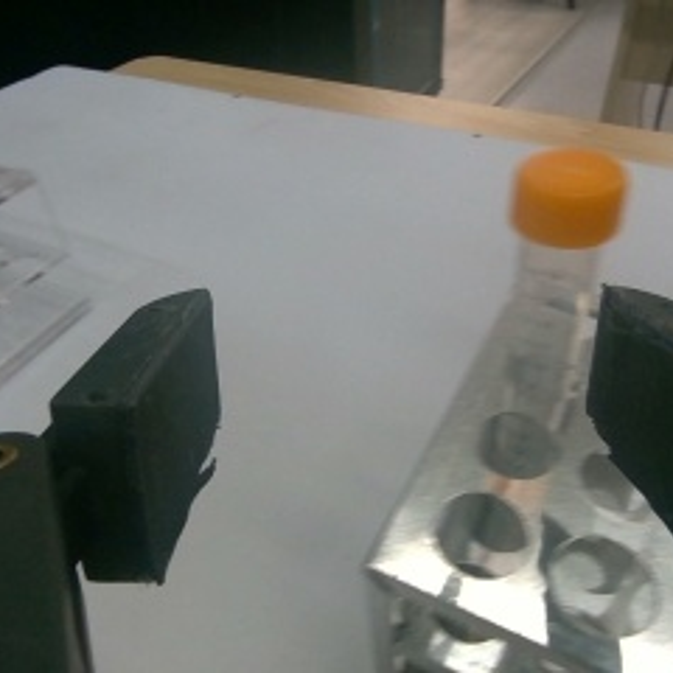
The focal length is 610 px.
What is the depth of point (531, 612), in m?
0.107
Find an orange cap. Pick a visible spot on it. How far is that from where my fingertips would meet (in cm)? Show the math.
Where the fingertips would meet: at (409, 371), depth ~ 11.2 cm
Orange cap: at (570, 180), depth ~ 11.1 cm
Forward = object depth - fingertip depth = 11.1 - 11.2 = -0.1 cm
Right of the fingertips ~ 2.9 cm
Down from the fingertips ~ -3.5 cm
Total distance = sqrt(forward**2 + right**2 + down**2) = sqrt((-0.1)**2 + 2.9**2 + (-3.5)**2) = 4.5 cm
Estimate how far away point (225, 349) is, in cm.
26.9
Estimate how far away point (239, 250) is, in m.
0.325
